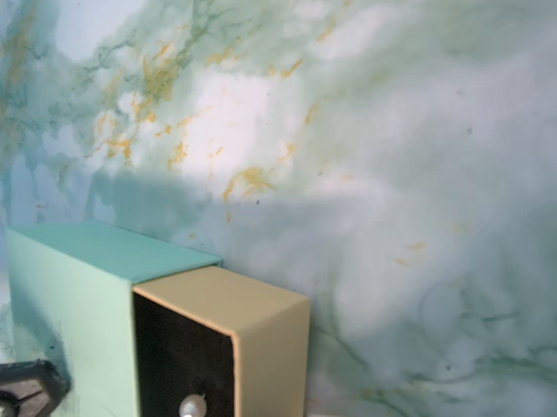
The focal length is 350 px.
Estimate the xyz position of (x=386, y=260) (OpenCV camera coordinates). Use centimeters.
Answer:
(2.9, 1.3, 9.0)

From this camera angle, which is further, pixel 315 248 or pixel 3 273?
pixel 3 273

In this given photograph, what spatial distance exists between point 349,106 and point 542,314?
0.210ft

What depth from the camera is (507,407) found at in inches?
2.90

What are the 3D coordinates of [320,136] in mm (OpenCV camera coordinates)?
(12, -18, 101)

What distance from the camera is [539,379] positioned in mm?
70

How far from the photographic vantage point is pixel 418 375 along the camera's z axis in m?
0.086

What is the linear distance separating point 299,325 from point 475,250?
0.048 meters

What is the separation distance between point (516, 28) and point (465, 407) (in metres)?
0.079

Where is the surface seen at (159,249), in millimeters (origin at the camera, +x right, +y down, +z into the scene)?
(-44, 15, 133)

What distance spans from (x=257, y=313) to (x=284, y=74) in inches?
2.57

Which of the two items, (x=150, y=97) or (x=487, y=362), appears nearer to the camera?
(x=487, y=362)

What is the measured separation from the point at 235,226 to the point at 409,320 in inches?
2.50

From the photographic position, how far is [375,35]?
9.1 cm

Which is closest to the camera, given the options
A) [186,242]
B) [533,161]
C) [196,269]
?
[533,161]

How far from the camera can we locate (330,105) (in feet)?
0.325

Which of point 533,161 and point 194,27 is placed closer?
point 533,161

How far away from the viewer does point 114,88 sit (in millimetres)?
163

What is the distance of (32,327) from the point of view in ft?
0.484

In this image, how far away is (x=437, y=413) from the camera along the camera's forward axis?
0.083 meters

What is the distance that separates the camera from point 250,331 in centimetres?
8.1

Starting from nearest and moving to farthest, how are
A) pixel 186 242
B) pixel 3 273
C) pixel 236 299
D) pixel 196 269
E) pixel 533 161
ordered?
pixel 533 161 → pixel 236 299 → pixel 196 269 → pixel 186 242 → pixel 3 273

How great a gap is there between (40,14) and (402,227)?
0.217 m
